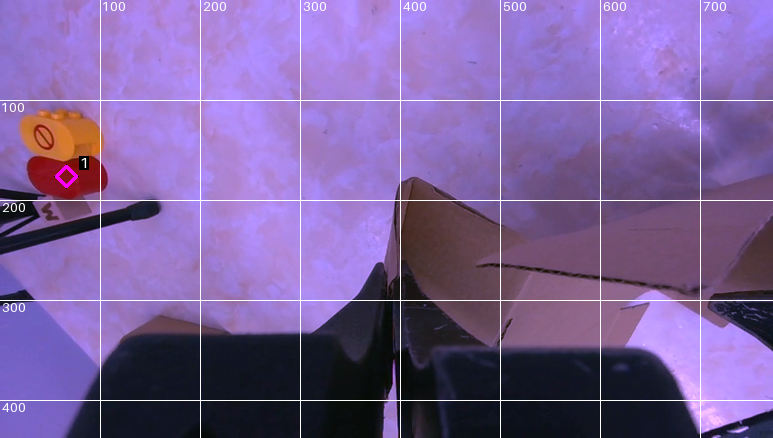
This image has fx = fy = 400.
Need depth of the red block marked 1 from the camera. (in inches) 14.8 in
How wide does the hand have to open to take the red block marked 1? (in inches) 1.5 in
